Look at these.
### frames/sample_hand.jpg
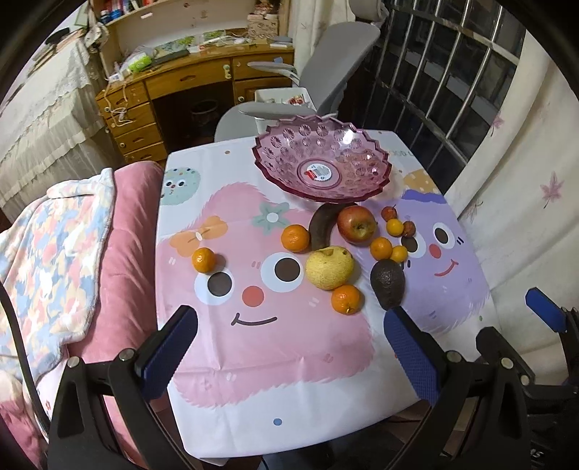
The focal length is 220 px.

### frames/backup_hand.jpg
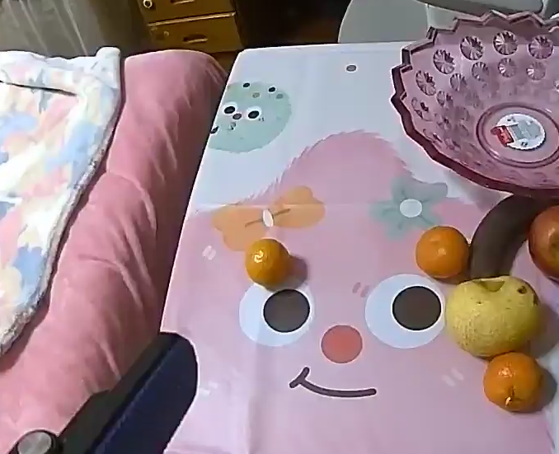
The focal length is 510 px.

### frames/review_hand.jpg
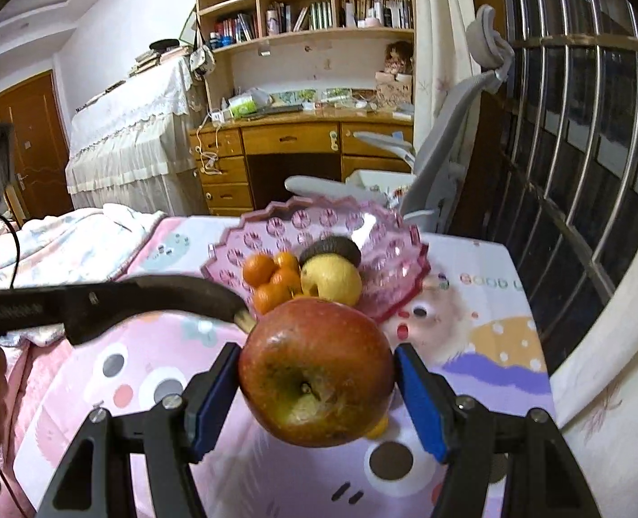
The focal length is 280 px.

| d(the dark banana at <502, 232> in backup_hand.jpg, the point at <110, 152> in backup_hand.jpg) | 62.6 cm. |
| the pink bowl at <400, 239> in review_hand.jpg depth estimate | 36.0 cm. |
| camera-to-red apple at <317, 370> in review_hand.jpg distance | 9.2 cm. |
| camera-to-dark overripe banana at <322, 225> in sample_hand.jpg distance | 37.4 cm. |
